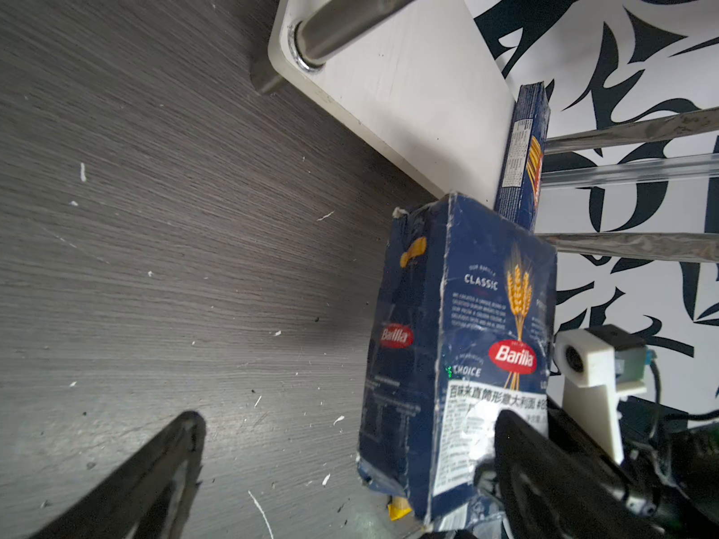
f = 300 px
**The surface at x=317, y=382 and the surface at x=626, y=40: how much farther off is the second one? Reply in plain English.**
The depth of the surface at x=626, y=40 exceeds that of the surface at x=317, y=382 by 165 mm.

**Depth estimate for the surface at x=221, y=277, please. Reply in plain English.**
Seen from the camera, the surface at x=221, y=277 lies at a depth of 234 mm.

**Give the depth of the surface at x=392, y=100 relative to the camera. Reply in plain English.**
Seen from the camera, the surface at x=392, y=100 lies at a depth of 265 mm.

**the camera and the surface at x=216, y=174 more than 100 mm apart? Return a boolean.**
True

**For this image, determine the depth of the surface at x=44, y=101. Reply in plain English.**
The surface at x=44, y=101 sits 153 mm from the camera.

**Q: distance between the surface at x=221, y=277 and the surface at x=216, y=174? Reply in plain English.**
The actual distance between the surface at x=221, y=277 and the surface at x=216, y=174 is close to 75 mm.

**Quick sanity check: the surface at x=693, y=501 more than 190 mm out from the camera? Return a boolean.**
True

**How long would a straight line from the surface at x=693, y=501 to the surface at x=44, y=101 be? Reply in plain English.**
The distance of the surface at x=693, y=501 from the surface at x=44, y=101 is about 496 mm.

